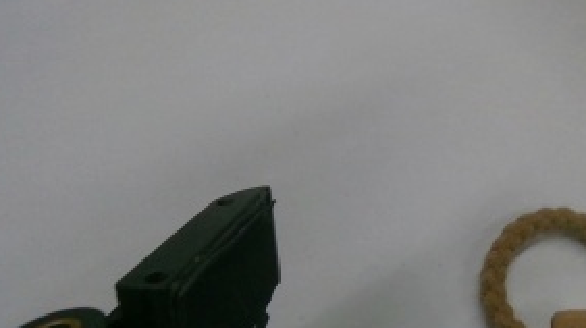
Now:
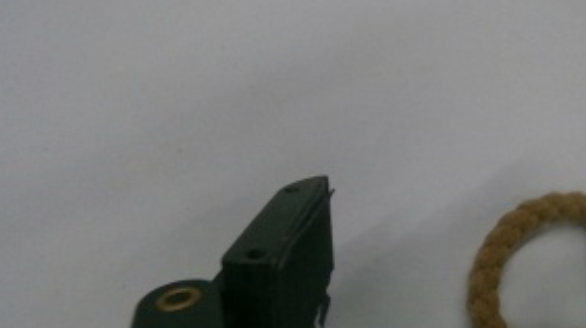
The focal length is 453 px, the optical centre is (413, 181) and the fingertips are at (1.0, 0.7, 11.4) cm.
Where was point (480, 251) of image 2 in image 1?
[489, 254]
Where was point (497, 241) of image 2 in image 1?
[502, 246]
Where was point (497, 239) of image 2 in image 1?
[502, 244]
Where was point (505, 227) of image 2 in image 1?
[509, 234]
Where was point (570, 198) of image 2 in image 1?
[558, 211]
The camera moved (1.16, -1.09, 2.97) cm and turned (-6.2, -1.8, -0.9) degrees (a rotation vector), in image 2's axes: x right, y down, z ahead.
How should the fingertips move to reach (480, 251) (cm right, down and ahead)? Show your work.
In image 1: (489, 254)
Lens distortion: small
Without the rotation = (489, 254) rotated by (6.2, 1.8, 0.9) degrees = (502, 206)
Parallax in y = 206 - 251 = -45 px
Pixels from centre = 206 - 181 = 25 px
Depth = (focal length * move down - pixels from centre * move ahead) / parallax = (453 * (-1.09) - 25 * 2.97) / (-45) = (-493.77 - 74.25) / (-45) = -568.02 / (-45) = 12.6 cm
Right of the camera = (x - centre x) * depth / focal length = (480 - 413) * 12.6 / 453 = 1.9 cm
Down from the camera = (y - centre y) * depth / focal length = (251 - 181) * 12.6 / 453 = 1.9 cm
Offset = (right, down, depth) - fingertips = (1.9, 1.9, 12.6) - (1.0, 0.7, 11.4) = (0.9, 1.2, 1.2) cm
Would closing now pinch that exact spot? maybe
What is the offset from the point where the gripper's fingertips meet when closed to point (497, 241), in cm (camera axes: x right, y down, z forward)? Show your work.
In image 1: (502, 246)
Lens distortion: small
Without the rotation = (502, 246) rotated by (6.2, 1.8, 0.9) degrees = (515, 198)
Parallax in y = 198 - 241 = -43 px
Pixels from centre = 198 - 181 = 17 px
Depth = (focal length * move down - pixels from centre * move ahead) / parallax = (453 * (-1.09) - 17 * 2.97) / (-43) = (-493.77 - 50.49) / (-43) = -544.26 / (-43) = 12.7 cm
Right of the camera = (x - centre x) * depth / focal length = (497 - 413) * 12.7 / 453 = 2.4 cm
Down from the camera = (y - centre y) * depth / focal length = (241 - 181) * 12.7 / 453 = 1.7 cm
Offset = (right, down, depth) - fingertips = (2.4, 1.7, 12.7) - (1.0, 0.7, 11.4) = (1.4, 1.0, 1.3) cm
Would closing now pinch that exact spot? maybe
